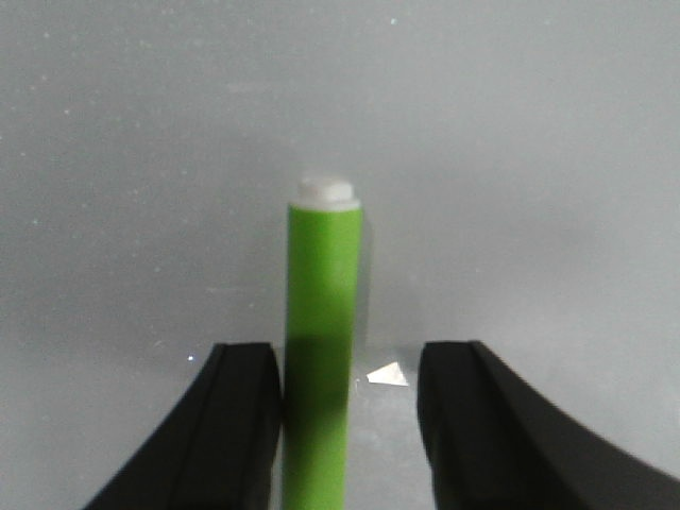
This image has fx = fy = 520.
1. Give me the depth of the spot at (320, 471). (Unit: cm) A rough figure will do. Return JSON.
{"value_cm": 12}
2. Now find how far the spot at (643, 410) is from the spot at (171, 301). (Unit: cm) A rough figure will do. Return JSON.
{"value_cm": 12}
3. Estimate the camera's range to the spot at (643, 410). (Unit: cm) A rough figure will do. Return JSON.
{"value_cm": 13}
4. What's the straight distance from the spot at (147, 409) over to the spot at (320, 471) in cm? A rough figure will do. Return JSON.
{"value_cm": 4}
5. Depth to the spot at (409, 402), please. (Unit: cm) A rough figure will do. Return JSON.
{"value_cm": 13}
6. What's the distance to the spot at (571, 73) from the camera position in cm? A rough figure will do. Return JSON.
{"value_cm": 11}
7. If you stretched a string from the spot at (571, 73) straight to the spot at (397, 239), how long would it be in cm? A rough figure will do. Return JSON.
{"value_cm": 5}
